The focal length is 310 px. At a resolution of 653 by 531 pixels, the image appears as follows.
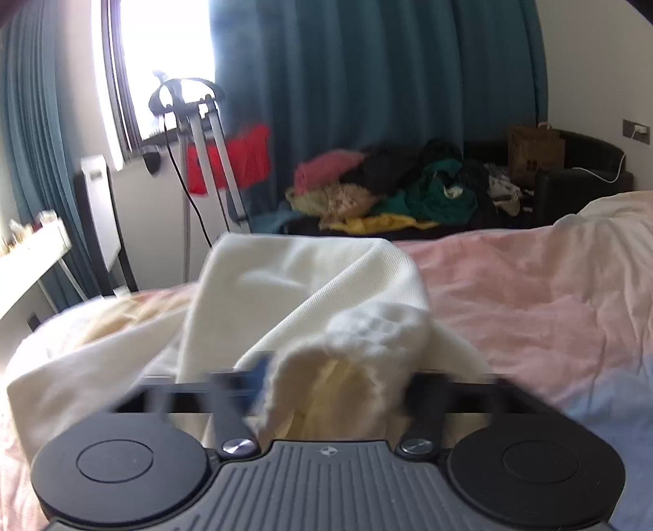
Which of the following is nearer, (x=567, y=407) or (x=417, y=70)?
(x=567, y=407)

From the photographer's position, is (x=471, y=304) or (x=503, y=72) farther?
(x=503, y=72)

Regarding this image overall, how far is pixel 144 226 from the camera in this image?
4.703 ft

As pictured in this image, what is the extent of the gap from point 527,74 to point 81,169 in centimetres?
212.0

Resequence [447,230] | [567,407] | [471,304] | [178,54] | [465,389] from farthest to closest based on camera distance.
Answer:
1. [178,54]
2. [447,230]
3. [471,304]
4. [567,407]
5. [465,389]

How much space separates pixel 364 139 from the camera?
1332mm

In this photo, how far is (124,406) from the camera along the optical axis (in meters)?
0.072

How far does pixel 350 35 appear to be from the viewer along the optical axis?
41.36 inches

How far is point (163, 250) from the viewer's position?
4.980 feet

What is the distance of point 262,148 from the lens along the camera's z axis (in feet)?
3.174

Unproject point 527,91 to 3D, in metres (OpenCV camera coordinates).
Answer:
(1.152, -1.117, 1.228)

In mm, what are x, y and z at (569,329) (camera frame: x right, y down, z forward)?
(306, 58, 297)

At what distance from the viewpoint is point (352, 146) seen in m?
1.349

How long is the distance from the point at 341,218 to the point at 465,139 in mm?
923

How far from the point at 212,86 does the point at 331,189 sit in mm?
603

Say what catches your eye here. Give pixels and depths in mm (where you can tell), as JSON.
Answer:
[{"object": "garment", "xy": [310, 294]}, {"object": "bright window", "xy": [163, 61]}, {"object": "brown paper bag", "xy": [535, 153], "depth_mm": 1094}, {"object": "metal stand", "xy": [196, 135], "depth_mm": 759}]

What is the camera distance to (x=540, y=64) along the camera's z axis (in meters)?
1.116

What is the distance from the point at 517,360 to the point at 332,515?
312 millimetres
